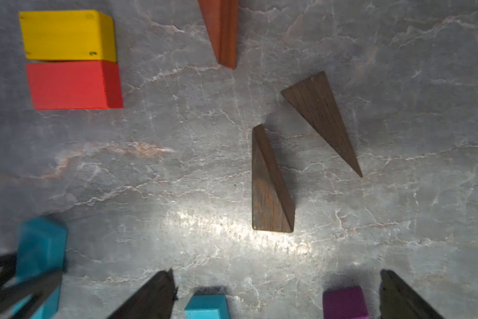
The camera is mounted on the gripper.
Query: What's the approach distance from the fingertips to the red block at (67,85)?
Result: 100mm.
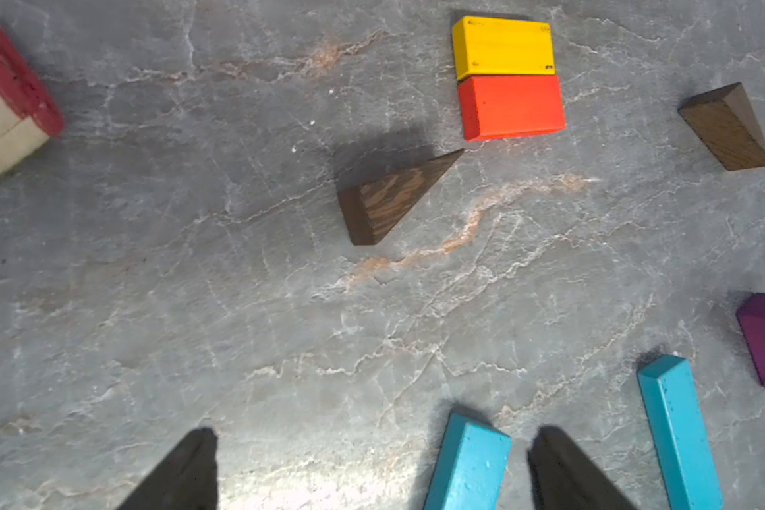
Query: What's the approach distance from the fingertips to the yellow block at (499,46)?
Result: 190mm.
